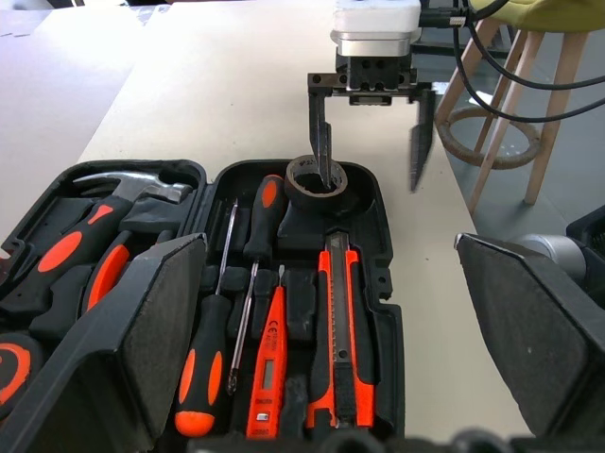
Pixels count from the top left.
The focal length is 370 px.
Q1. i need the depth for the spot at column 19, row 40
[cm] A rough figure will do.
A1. Roughly 60 cm from the viewpoint.

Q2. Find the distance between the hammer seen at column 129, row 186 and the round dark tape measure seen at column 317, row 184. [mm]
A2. roughly 161 mm

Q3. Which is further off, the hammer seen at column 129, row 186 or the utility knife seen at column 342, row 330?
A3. The hammer, it's more distant.

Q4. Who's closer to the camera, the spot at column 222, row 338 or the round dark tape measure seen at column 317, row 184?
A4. Looks like the spot at column 222, row 338.

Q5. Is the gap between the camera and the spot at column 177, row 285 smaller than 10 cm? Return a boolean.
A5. True

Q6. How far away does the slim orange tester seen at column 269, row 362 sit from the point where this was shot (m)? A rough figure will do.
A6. About 0.21 m from the camera.

